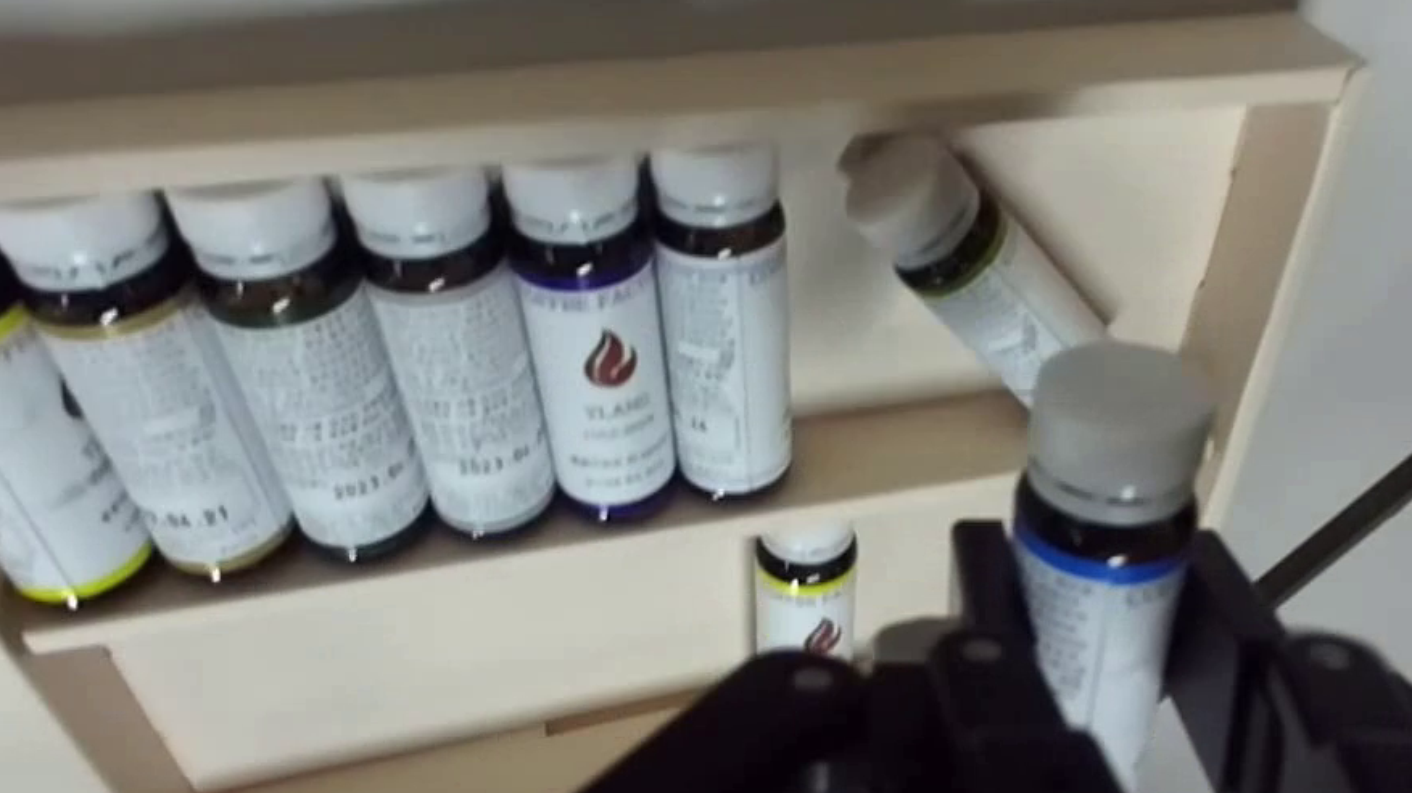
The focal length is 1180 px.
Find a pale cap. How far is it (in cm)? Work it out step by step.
Pixel: (1124, 420)
Opposite edges: (1029, 418), (1204, 450)
Apparent size = sqrt((1204 - 1029)^2 + (450 - 418)^2) = 178 px
True size: about 2.2 cm
Distance from the camera = focal length * true size / apparent size = 1180 * 2.2 / 178 = 14.6 cm
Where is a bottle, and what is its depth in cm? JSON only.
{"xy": [1098, 644], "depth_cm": 15.9}
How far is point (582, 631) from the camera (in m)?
0.288
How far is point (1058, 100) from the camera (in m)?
0.201
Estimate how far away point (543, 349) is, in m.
0.208
